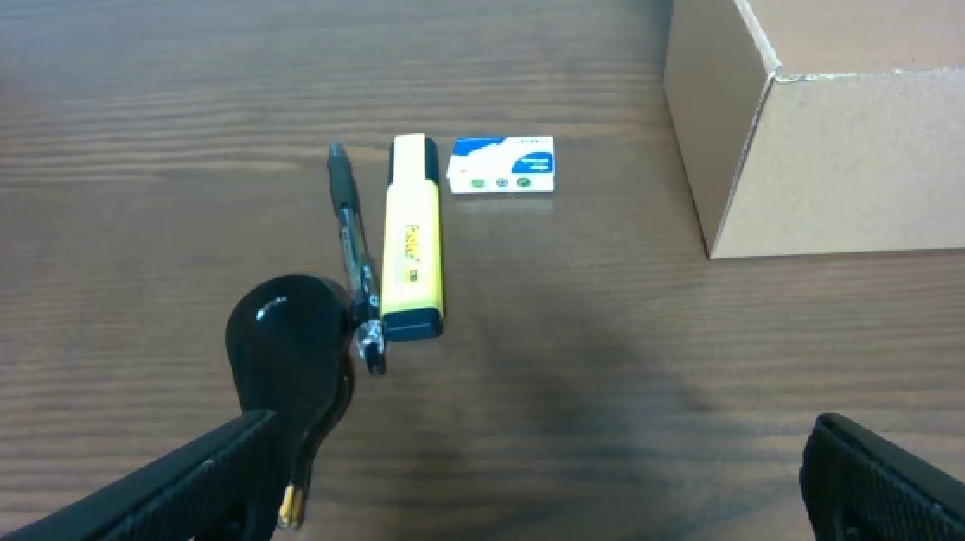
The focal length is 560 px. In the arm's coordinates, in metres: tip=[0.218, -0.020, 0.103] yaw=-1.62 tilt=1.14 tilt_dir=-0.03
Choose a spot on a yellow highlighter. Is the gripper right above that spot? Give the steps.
Yellow highlighter: at (410, 244)
Where the gripper would land: below the image
Error right in the image ≈ -0.060 m
Error up in the image ≈ 0.123 m
Image right, in the arm's axes = (cos(yaw), sin(yaw)) = (cos(-1.62), sin(-1.62)) = (-0.049, -0.999)
Image up, in the arm's axes = (-sin(yaw), cos(yaw)) = (0.999, -0.049)
Move = error right × image right + error up × image up = -0.060 × (-0.049, -0.999) + 0.123 × (0.999, -0.049) = (0.126, 0.054) m
Goal = tip + move = (0.218, -0.020) + (0.126, 0.054) = (0.344, 0.034) m
Length of the move = √(0.126² + 0.054²) = 0.137 m
Lined up (within 0.02 m)? 0.137 ≥ 0.02, so no
